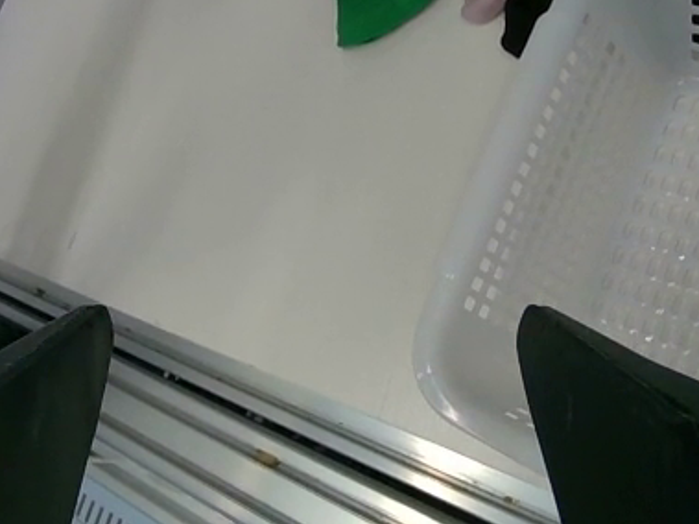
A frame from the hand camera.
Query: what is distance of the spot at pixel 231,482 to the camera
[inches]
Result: The depth is 19.9 in.
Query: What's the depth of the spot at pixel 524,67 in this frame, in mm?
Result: I'd say 358 mm.
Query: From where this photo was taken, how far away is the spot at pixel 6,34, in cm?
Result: About 79.5 cm from the camera.
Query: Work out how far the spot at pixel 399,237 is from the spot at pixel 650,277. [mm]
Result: About 159 mm apart.
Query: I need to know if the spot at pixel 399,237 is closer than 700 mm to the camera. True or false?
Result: True
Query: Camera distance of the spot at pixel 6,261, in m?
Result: It's about 0.691 m away.
